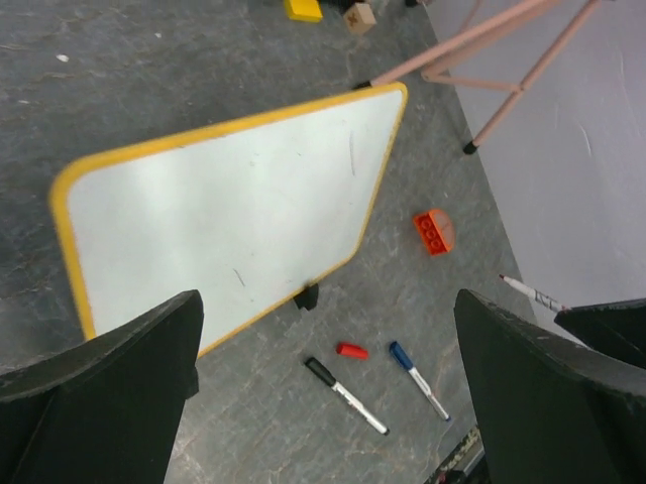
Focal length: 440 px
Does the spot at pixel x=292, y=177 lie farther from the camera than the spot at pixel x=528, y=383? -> yes
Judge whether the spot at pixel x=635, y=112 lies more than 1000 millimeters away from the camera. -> no
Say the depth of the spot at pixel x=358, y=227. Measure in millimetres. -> 484 millimeters
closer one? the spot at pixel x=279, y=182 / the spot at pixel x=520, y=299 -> the spot at pixel x=279, y=182
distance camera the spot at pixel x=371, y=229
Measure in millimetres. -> 574 millimeters
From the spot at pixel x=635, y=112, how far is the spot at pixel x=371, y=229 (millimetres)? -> 448 millimeters
